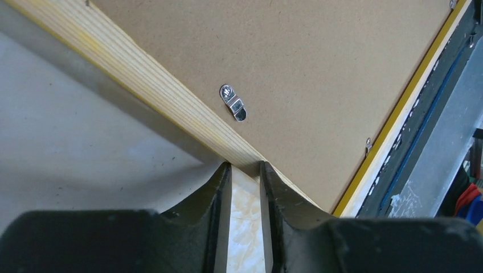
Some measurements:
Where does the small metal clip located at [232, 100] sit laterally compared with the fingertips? 0.8cm to the left
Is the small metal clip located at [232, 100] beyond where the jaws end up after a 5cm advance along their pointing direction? no
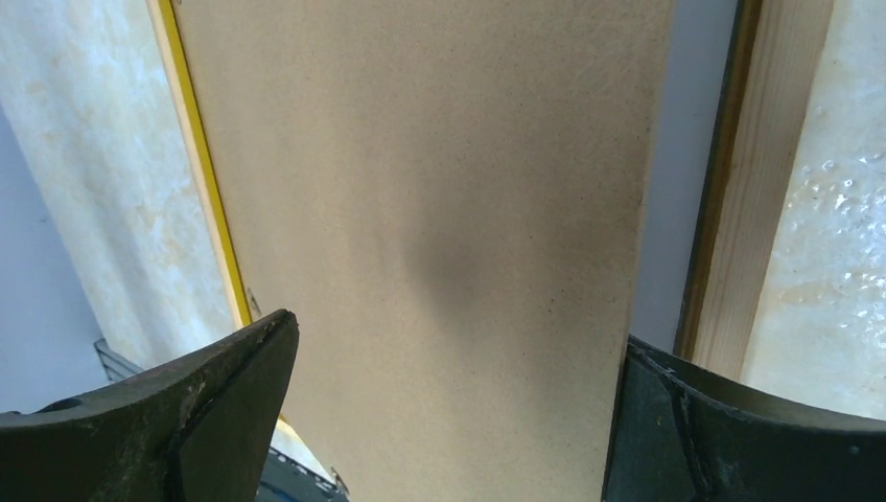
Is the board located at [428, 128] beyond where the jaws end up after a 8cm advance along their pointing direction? no
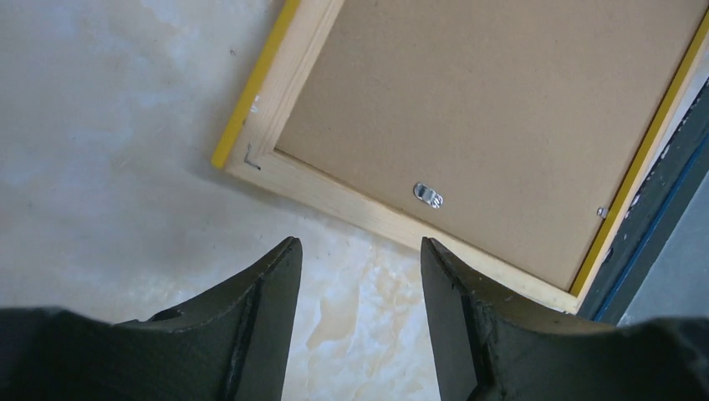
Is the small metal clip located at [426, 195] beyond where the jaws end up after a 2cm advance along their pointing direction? yes
